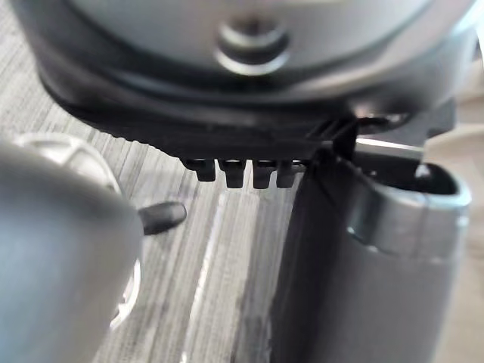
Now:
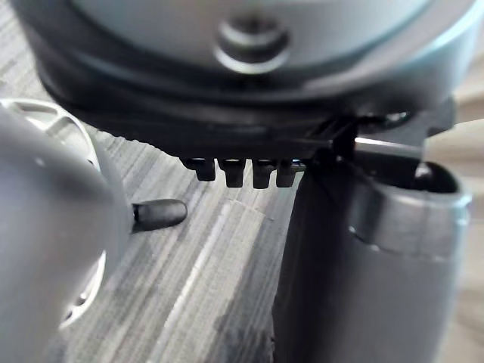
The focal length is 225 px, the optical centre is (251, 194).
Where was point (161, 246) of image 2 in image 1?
[168, 246]
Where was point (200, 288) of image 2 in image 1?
[215, 276]
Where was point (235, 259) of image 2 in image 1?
[241, 242]
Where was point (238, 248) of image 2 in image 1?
[242, 232]
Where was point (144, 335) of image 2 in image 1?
[173, 331]
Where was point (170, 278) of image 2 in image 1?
[185, 274]
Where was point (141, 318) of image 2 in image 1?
[167, 316]
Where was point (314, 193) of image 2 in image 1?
on the gripper
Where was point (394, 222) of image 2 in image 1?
moved
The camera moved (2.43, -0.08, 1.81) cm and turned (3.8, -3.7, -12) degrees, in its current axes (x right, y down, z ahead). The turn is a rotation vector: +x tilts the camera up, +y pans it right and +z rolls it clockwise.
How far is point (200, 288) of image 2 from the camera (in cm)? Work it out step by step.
In image 1: (215, 276)
Lens distortion: small
Without the rotation = (215, 276) rotated by (-3.8, 3.7, 12) degrees = (211, 284)
Parallax in x = 211 - 200 = 11 px
Pixels from centre = 211 - 251 = -40 px
Depth = (focal length * move right - pixels from centre * move ahead) / parallax = (225 * 2.43 - (-40) * 1.81) / 11 = (546.75 - (-72.4)) / 11 = 619.15 / 11 = 56.3 cm
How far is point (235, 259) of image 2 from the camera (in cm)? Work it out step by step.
In image 1: (241, 242)
Lens distortion: small
Without the rotation = (241, 242) rotated by (-3.8, 3.7, 12) degrees = (244, 256)
Parallax in x = 244 - 235 = 9 px, too small to triangulate
Estimated depth ≈ 60.1 cm
